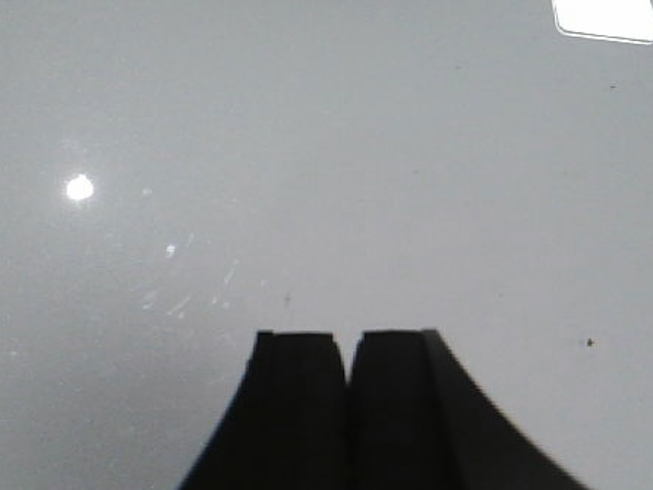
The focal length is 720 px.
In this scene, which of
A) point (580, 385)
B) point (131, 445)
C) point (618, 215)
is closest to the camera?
point (131, 445)

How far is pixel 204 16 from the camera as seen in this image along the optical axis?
1.415 ft

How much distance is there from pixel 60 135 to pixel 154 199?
0.06 m

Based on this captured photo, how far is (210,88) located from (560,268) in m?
0.22

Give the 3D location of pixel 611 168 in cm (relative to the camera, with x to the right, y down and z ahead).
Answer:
(16.4, -4.4, 41.2)

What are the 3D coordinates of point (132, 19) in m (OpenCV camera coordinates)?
(-0.115, -0.134, 0.424)

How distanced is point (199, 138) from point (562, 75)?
227 millimetres

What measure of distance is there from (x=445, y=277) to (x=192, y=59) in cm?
19.2

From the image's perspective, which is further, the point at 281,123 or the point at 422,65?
the point at 422,65

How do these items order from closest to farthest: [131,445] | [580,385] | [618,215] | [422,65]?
[131,445]
[580,385]
[618,215]
[422,65]

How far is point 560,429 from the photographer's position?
1.112ft

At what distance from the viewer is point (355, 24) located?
1.450 ft

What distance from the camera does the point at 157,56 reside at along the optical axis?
0.41 meters

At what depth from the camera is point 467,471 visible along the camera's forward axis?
8.1 cm

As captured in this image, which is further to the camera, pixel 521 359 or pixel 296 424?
pixel 521 359

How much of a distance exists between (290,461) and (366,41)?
38.3 cm

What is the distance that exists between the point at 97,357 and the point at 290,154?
0.14 metres

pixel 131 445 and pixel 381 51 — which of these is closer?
pixel 131 445

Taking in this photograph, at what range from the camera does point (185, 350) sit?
0.34 meters

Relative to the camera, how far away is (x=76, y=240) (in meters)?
0.36

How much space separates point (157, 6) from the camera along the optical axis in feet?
1.41

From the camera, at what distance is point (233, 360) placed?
33.6cm

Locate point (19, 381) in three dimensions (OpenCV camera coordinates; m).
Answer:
(-0.133, 0.059, 0.323)
